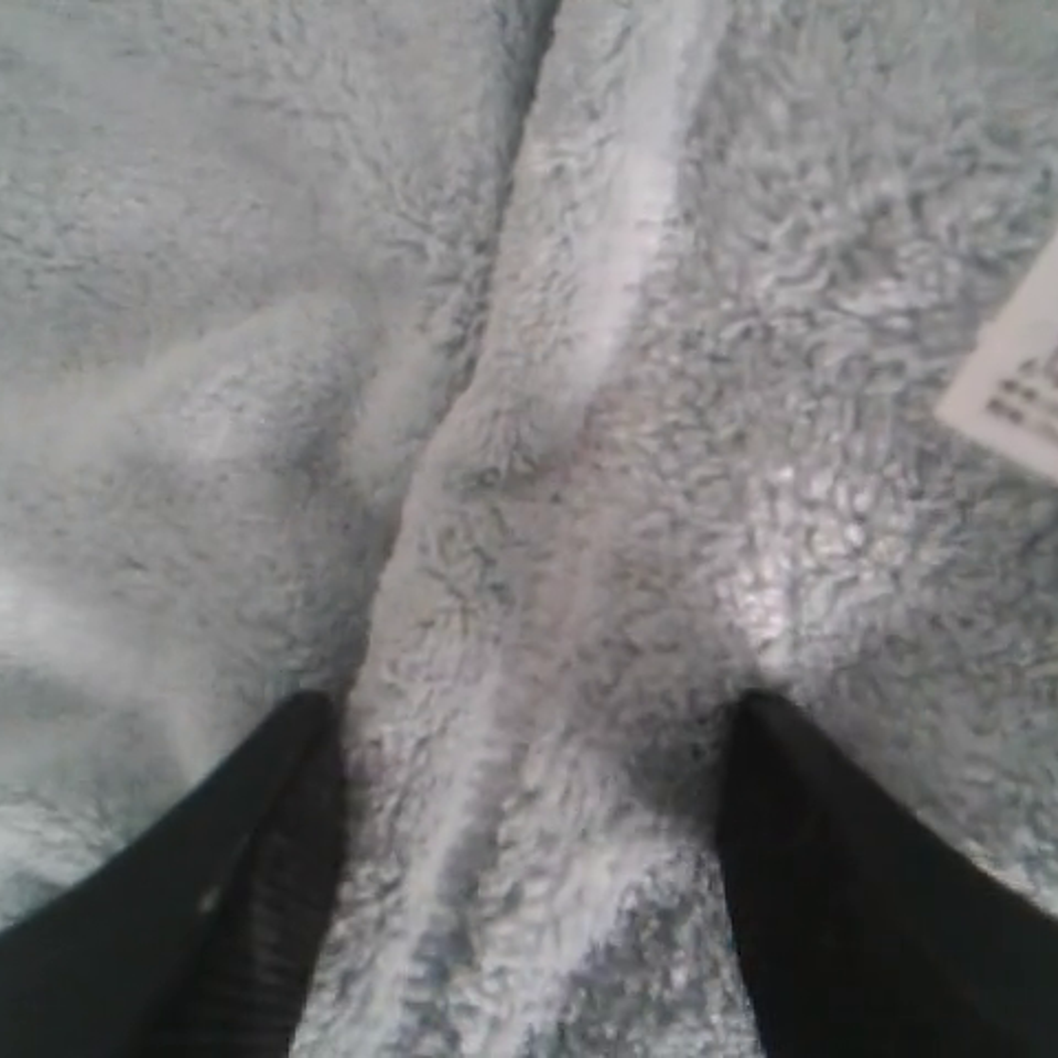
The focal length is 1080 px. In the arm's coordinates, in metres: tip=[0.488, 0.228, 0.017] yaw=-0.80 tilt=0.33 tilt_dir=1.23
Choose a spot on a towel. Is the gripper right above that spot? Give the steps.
Towel: at (466, 362)
Spot straight below the gripper: (538, 773)
Gap right in the picture ≈ -0.012 m
Gap up in the picture ≈ 0.046 m
Picture right, in the arm's axes = (cos(yaw), sin(yaw)) = (cos(-0.80), sin(-0.80)) = (0.697, -0.717)
Picture up, in the arm's axes = (-sin(yaw), cos(yaw)) = (0.717, 0.697)
Move = gap right × picture right + gap up × picture up = -0.012 × (0.697, -0.717) + 0.046 × (0.717, 0.697) = (0.025, 0.041) m
New position = tip + move = (0.488, 0.228) + (0.025, 0.041) = (0.513, 0.269) m
Length of the move = √(0.025² + 0.041²) = 0.048 m
Lined up (within 0.02 m)? 0.048 ≥ 0.02, so no
